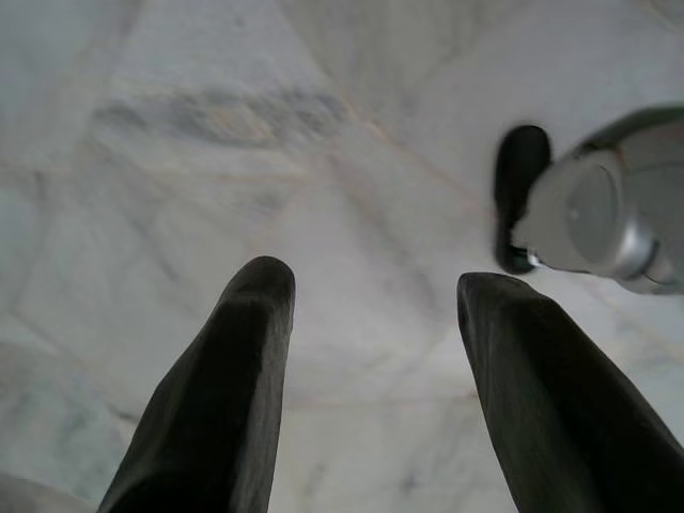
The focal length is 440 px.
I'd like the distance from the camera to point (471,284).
approx. 97 mm

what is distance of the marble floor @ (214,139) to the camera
approx. 632 mm

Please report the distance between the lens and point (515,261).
approx. 591 mm

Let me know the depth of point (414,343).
approx. 666 mm

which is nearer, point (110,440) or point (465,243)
point (465,243)

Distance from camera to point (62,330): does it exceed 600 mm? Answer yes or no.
yes

